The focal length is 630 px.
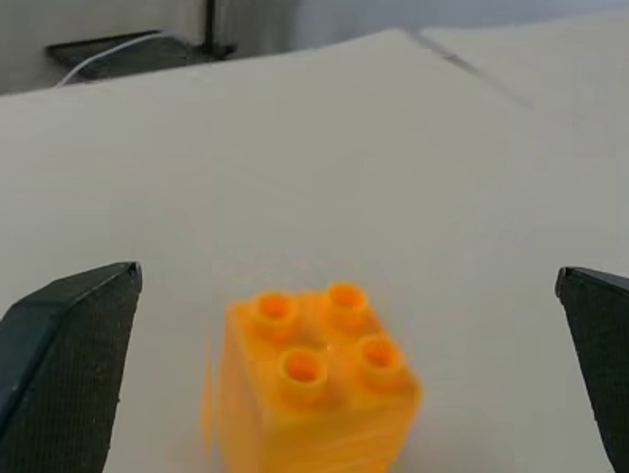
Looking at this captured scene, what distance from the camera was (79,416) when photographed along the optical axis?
7.5 cm

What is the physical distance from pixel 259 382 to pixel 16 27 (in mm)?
856

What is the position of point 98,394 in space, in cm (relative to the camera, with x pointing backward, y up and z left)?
(-8.2, -2.1, 2.9)

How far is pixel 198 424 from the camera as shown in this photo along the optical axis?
145 millimetres

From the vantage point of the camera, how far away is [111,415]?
0.295ft

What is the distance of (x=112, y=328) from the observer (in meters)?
0.09

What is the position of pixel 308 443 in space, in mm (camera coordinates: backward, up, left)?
(-122, -41, 1)

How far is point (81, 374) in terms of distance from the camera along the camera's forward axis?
0.07 m

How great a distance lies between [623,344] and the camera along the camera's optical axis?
84 millimetres

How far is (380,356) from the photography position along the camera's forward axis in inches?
5.17

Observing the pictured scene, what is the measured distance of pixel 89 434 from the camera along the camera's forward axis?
0.08 metres

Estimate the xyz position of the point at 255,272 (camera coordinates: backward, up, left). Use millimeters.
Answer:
(-187, -11, 18)

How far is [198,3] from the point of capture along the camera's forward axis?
0.91 meters
